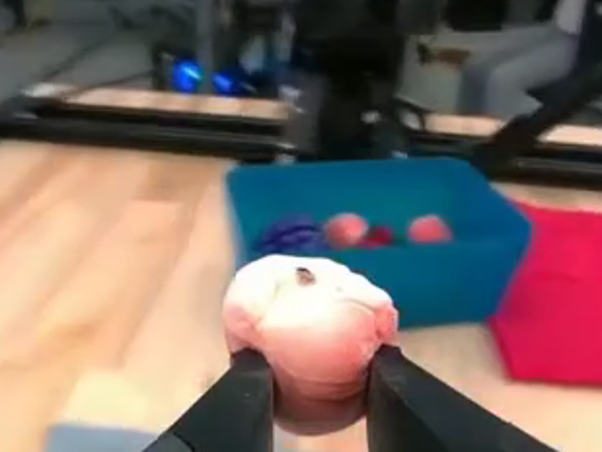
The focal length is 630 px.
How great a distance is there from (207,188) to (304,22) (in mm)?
203

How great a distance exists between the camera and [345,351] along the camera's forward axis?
0.105 meters

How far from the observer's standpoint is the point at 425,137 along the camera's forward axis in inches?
25.69

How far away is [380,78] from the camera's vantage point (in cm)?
59.5

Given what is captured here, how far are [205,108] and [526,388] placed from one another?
1.660ft

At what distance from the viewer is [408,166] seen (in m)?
0.488

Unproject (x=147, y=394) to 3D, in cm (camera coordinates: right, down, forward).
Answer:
(-8.6, 9.4, 34.3)

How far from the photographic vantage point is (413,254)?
37.8 centimetres

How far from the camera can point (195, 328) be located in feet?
1.304

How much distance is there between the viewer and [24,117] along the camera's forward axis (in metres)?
0.665

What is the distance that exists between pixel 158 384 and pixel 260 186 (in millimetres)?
172

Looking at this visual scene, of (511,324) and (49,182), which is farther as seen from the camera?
(49,182)

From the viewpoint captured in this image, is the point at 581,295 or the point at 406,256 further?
the point at 581,295

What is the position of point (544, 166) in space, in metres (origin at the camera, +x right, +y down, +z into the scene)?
(0.231, -0.055, 0.621)

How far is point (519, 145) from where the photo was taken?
60.4 centimetres

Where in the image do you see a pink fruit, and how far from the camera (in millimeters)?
(308,318), 105 millimeters

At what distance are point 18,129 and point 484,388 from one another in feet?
1.732

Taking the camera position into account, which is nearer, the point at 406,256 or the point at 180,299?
the point at 406,256
